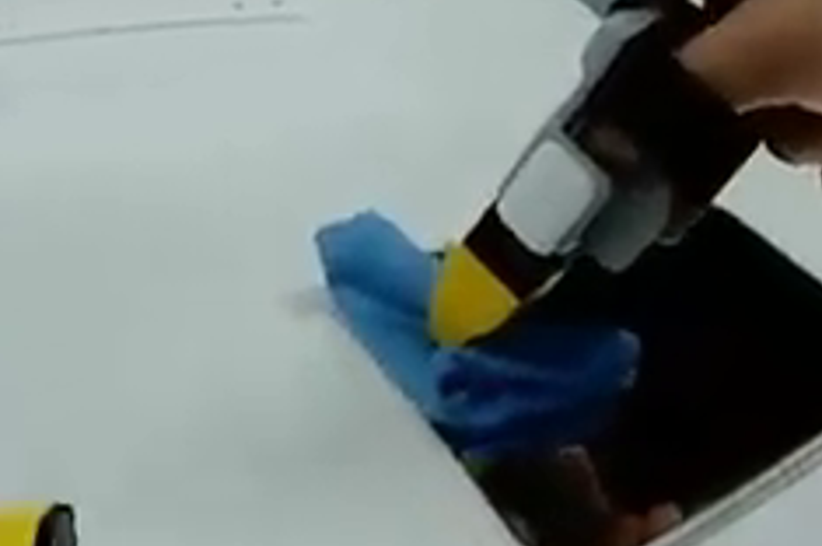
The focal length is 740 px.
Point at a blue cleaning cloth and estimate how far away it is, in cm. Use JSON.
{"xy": [540, 386], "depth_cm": 24.5}
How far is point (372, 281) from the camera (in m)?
0.276
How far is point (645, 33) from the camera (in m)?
0.189
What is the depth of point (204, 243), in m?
0.330
